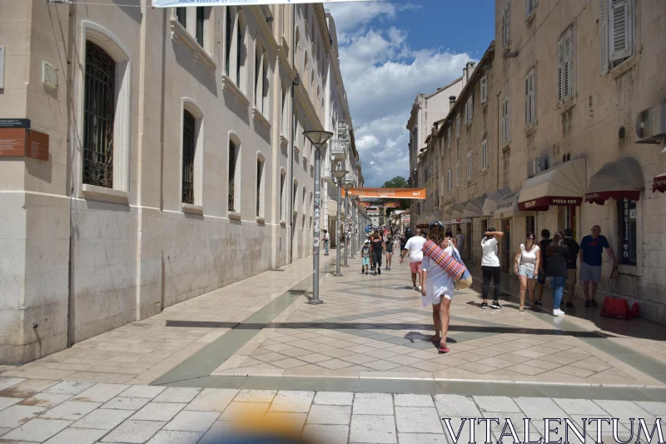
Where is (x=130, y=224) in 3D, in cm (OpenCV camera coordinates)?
(-324, 4, 796)

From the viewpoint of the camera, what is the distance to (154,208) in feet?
28.8

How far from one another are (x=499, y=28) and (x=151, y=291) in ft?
55.4

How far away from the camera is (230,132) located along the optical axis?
542 inches

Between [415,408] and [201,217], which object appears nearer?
[415,408]

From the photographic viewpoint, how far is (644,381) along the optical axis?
209 inches

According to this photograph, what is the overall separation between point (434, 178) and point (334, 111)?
1138 centimetres

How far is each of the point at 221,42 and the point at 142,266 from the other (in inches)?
283

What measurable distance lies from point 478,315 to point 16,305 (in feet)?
24.4

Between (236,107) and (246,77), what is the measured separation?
1.58 meters

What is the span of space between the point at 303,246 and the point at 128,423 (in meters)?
23.0

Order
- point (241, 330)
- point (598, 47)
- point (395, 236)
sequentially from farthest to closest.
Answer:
point (395, 236) → point (598, 47) → point (241, 330)

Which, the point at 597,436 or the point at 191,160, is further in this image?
the point at 191,160

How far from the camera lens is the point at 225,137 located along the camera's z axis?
526 inches

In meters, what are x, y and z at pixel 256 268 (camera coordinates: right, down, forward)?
(-2.51, 1.54, 16.42)

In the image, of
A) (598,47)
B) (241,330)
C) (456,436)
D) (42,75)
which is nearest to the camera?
(456,436)

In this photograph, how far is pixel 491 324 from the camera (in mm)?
8508

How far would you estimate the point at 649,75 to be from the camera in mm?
8773

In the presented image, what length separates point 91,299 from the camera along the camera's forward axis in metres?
6.88

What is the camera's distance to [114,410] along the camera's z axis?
438 cm

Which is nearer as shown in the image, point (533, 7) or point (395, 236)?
point (533, 7)

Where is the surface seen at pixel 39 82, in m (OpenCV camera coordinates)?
(-3.47, -1.65, 5.89)

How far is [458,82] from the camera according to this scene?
168 ft
